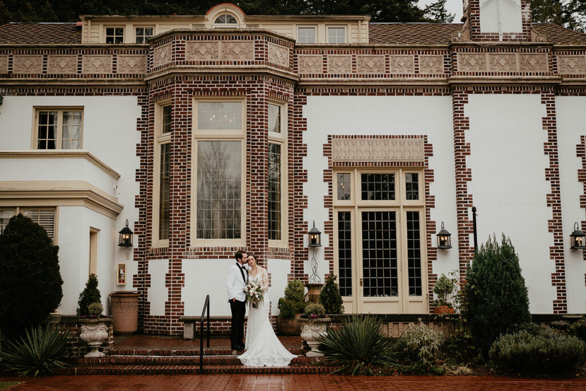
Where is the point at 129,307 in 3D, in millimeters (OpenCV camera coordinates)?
(-3878, 2640, 14086)

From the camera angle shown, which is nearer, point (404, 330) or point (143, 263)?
point (404, 330)

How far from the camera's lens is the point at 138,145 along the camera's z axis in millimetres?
15523

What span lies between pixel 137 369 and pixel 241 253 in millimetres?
2869

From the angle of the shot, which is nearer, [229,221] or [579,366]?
[579,366]

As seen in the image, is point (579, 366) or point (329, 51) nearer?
point (579, 366)

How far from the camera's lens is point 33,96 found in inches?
620

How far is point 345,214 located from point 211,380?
23.3 feet

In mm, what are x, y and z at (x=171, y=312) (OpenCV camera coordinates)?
(-2833, 2746, 13938)

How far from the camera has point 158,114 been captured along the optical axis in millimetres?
15414

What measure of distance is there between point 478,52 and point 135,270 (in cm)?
1062

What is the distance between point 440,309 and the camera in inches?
551

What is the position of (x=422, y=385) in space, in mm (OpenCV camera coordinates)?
(1998, 2941, 9219)

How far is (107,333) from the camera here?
11.2 meters

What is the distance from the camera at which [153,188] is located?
15.1m

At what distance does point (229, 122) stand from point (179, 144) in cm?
135

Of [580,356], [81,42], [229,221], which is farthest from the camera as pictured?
[81,42]

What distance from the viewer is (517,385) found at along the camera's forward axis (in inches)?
358

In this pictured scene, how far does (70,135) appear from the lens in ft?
51.8

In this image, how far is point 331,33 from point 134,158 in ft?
23.0

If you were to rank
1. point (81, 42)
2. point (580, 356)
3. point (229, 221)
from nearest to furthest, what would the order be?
1. point (580, 356)
2. point (229, 221)
3. point (81, 42)

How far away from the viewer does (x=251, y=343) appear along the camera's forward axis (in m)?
11.0

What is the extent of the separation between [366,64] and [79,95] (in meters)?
7.65
